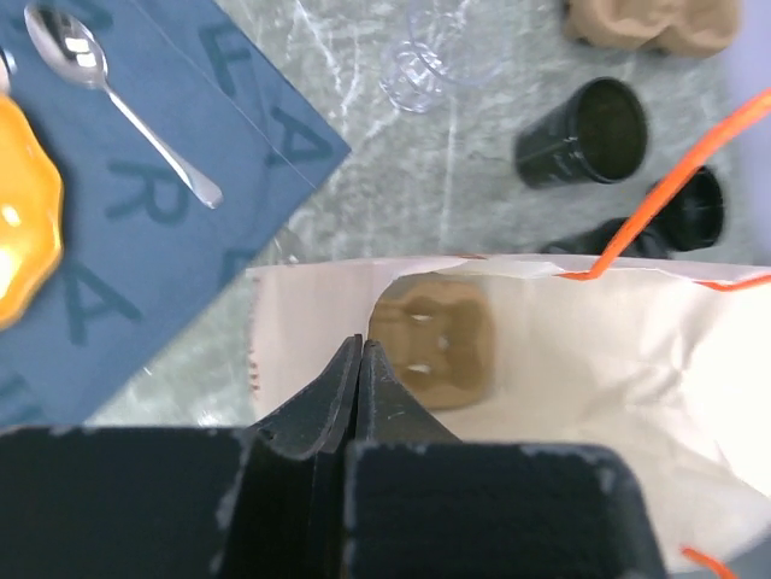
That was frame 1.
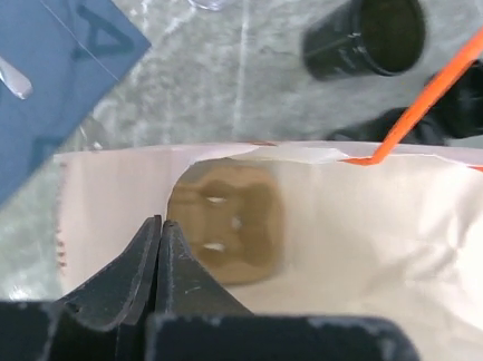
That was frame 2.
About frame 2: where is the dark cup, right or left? Right.
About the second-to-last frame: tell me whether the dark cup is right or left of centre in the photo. Right.
